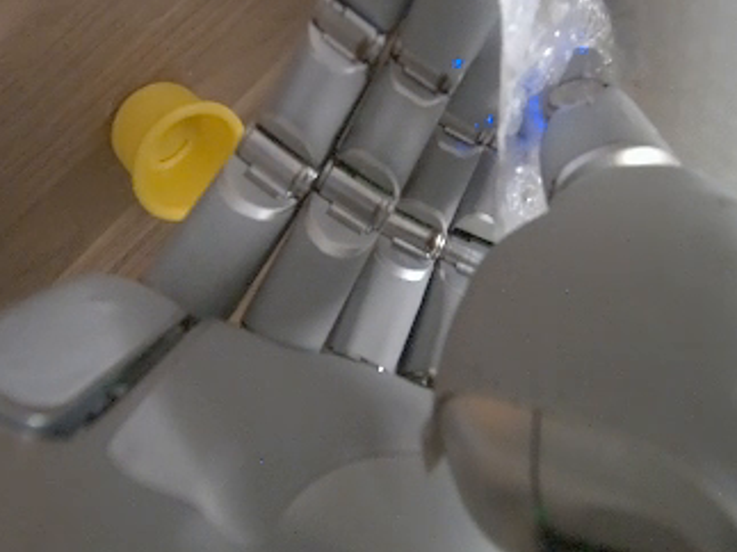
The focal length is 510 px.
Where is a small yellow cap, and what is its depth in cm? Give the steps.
Pixel: (149, 144)
Opposite edges: (132, 188), (199, 98)
Size in pixels = √((199 − 132)² + (188 − 98)²) = 112 px
Real size ≈ 4.4 cm
Depth = focal length × real size / size in pixels = 510 × 4.4 / 112 = 20.0 cm
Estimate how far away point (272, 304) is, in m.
0.098
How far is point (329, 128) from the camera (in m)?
0.098
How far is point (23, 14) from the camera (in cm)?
18.4
